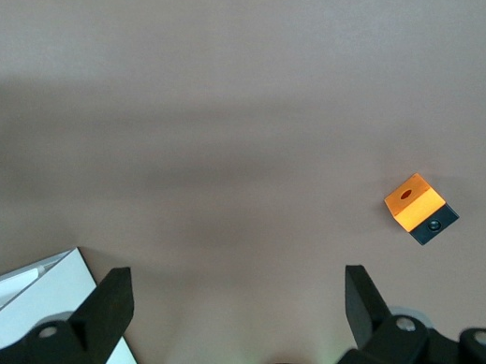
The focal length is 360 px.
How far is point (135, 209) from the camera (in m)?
0.67
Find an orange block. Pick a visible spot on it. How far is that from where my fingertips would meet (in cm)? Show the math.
Where the fingertips would meet: pixel (238, 272), depth ≈ 16.4 cm
Orange block: pixel (415, 200), depth ≈ 53.7 cm
Ahead = object depth − fingertip depth = 53.7 − 16.4 = 37.3 cm
Right of the fingertips ≈ 23.8 cm
Down from the fingertips ≈ 2.9 cm
Distance = √(ahead² + right² + down²) = √(37.3² + 23.8² + 2.9²) = 44.3 cm
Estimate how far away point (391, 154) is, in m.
0.60
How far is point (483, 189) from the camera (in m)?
0.59
